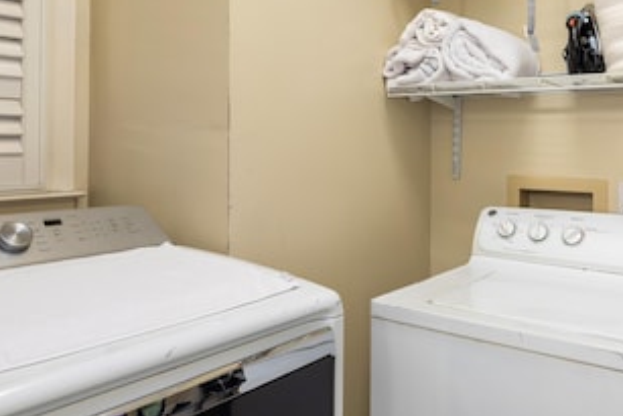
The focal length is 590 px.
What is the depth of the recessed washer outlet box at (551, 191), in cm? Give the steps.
Edge pixels: (506, 190), (609, 196)
Actual size ≈ 32.9 cm
Size in pixels = √((609 - 506)² + (196 - 190)²) = 103 px
Depth = focal length · actual size / size in pixels = 590 · 32.9 / 103 = 188.5 cm
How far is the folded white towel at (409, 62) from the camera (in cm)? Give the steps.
Edge pixels: (383, 64), (443, 64)
Actual size ≈ 18.2 cm
Size in pixels = 443 - 383 = 60 px
Depth = focal length · actual size / size in pixels = 590 · 18.2 / 60 = 179.0 cm
